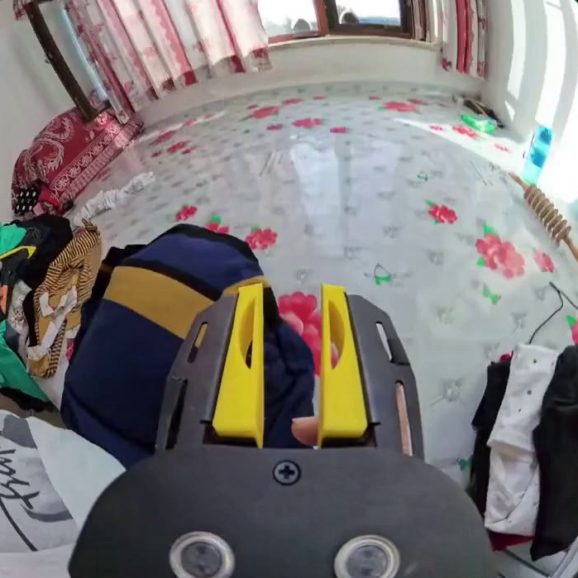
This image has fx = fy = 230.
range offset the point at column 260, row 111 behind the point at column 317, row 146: 352 millimetres
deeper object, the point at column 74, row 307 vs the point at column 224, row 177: the point at column 224, row 177
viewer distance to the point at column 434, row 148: 694 millimetres
